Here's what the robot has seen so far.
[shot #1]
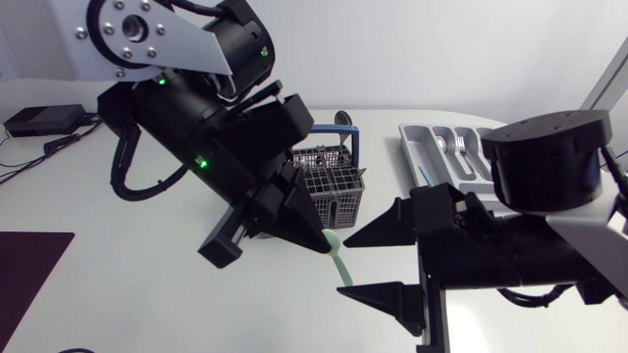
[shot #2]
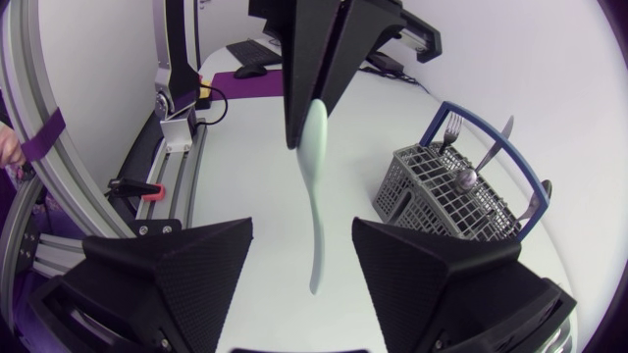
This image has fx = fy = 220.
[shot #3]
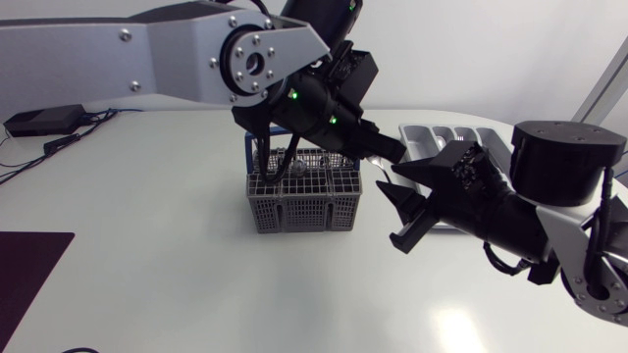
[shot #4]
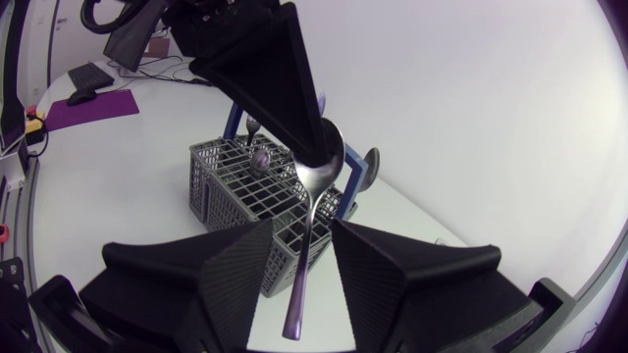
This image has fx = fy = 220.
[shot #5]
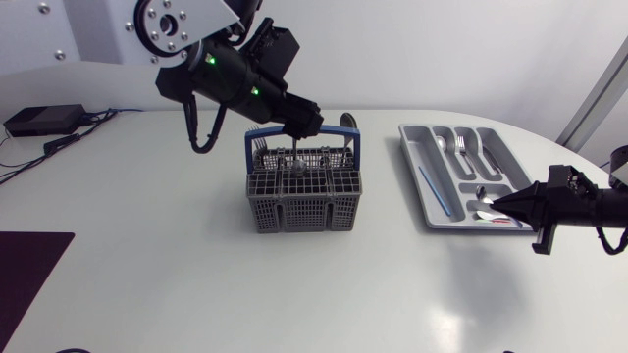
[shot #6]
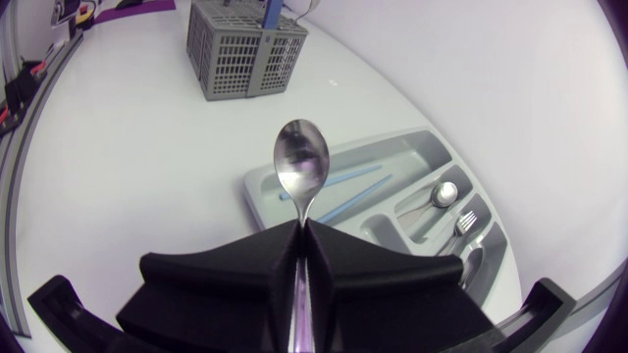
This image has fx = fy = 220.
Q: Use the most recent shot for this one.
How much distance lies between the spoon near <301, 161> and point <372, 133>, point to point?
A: approx 310 mm
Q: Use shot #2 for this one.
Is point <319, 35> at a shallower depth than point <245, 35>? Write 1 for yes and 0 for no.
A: 1
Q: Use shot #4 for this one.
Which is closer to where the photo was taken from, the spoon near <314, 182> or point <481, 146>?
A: The spoon near <314, 182>.
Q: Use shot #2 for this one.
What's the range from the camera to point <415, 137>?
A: The depth is 574 mm.
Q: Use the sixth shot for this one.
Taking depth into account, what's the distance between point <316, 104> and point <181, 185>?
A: ~270 mm
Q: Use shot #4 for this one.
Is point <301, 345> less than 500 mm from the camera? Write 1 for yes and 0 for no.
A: 1
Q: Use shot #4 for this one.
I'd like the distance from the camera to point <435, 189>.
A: Maybe 610 mm.
